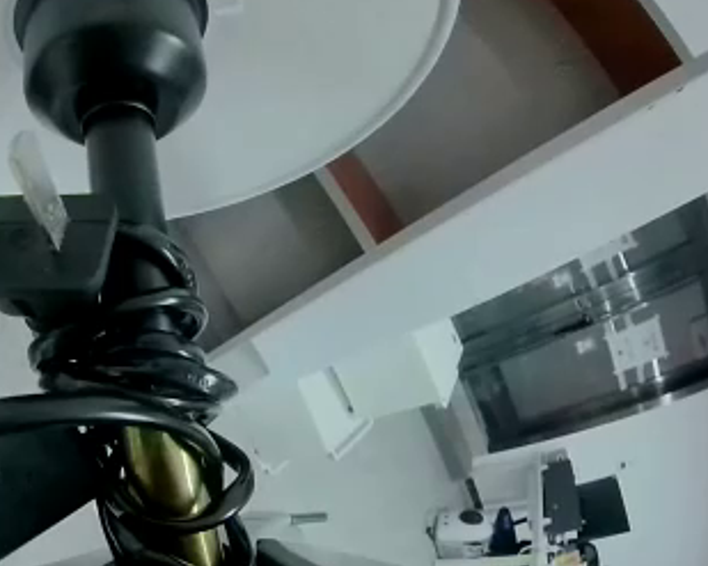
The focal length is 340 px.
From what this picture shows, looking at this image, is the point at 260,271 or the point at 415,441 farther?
the point at 415,441

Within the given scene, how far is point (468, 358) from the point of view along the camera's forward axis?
326.5cm

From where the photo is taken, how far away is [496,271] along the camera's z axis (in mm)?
412

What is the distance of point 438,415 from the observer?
123.42 inches

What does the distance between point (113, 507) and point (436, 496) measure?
304.6cm

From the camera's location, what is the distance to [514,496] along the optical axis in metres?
3.06

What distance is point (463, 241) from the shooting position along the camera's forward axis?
1.355 ft

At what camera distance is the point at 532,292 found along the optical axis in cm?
297.6

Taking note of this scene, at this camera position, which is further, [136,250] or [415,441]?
[415,441]

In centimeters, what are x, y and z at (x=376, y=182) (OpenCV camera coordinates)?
(2.9, -11.5, 42.2)

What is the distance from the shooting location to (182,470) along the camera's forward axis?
2.75 inches

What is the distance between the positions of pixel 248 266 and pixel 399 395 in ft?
2.06

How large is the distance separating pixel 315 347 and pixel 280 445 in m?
0.57

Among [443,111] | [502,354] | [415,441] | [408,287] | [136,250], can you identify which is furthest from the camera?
[502,354]

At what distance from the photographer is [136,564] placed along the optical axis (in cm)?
5.6

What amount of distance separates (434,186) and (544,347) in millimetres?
3088

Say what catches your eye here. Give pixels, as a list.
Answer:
- cord (145, 370)
- socket (106, 26)

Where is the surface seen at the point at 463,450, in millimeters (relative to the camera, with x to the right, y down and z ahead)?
(1194, 1601, 3374)
